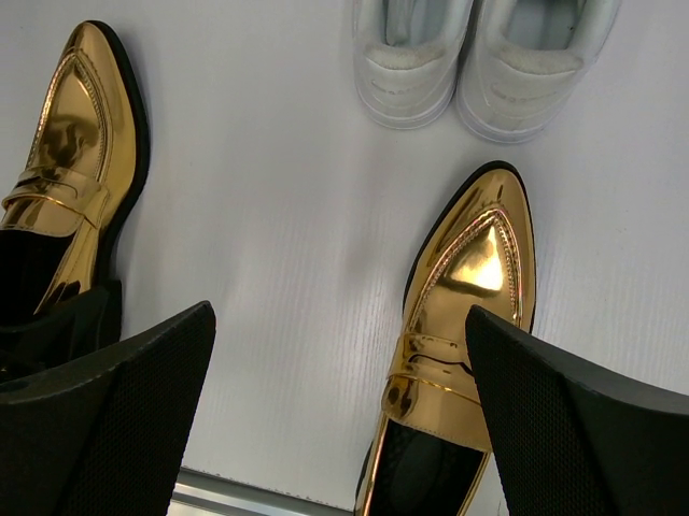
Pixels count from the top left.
Prompt: Measuring in pixels up from the bottom edge of the photo, is the gold loafer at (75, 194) at a lesser height than the sneaker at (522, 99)?
Response: yes

Prompt: If the gold loafer were pushed directly toward the centre of the photo, which way would it move in the image, right or left?
Response: right

Prompt: To find the gold loafer in the image after spotting the sneaker, should I look left or right?
Response: left

Prompt: Measuring x from the photo's centre, increasing to the right, is the sneaker's horizontal error positive or negative?
Response: positive

